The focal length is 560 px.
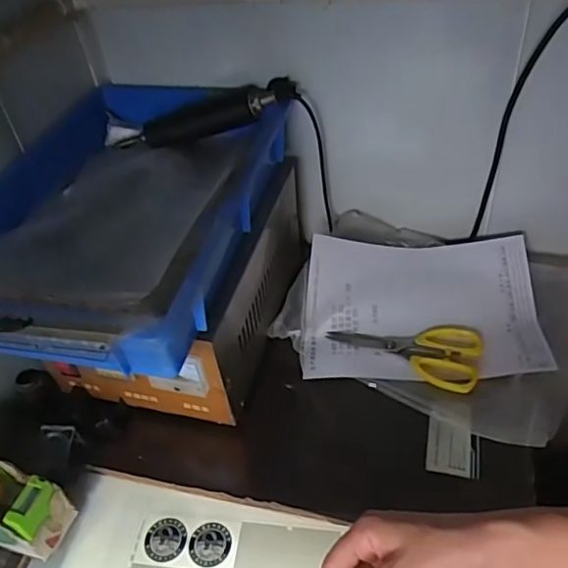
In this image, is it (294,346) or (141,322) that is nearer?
(141,322)

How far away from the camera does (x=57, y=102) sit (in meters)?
0.67

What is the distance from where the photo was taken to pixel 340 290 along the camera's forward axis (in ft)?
2.41

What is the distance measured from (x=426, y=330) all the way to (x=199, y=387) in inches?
11.96

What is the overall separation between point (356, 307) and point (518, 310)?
0.21m

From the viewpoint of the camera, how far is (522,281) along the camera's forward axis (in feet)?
2.41

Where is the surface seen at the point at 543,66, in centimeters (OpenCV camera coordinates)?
(30.5, -25.6, 65.2)

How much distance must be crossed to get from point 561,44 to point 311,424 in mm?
520

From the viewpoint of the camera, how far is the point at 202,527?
0.55 metres

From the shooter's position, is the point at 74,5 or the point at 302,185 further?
the point at 302,185

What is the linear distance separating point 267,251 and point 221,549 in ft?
1.23

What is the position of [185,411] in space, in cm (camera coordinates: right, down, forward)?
(-11.1, 14.4, 62.6)

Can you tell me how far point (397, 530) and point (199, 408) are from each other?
0.995ft

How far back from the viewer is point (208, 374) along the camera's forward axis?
551mm

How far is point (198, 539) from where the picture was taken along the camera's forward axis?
1.787 feet

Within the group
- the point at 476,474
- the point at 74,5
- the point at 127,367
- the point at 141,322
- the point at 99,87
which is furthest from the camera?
the point at 99,87

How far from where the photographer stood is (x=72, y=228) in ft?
1.91

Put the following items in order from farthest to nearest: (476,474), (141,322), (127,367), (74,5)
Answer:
(74,5) > (476,474) > (127,367) > (141,322)

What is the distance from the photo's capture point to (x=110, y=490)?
0.60 metres

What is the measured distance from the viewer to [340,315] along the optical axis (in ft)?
2.38

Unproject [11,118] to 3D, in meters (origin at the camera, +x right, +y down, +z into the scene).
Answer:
(-0.304, -0.184, 0.618)

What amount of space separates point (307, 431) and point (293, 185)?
0.31m

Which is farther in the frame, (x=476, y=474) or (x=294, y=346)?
(x=294, y=346)
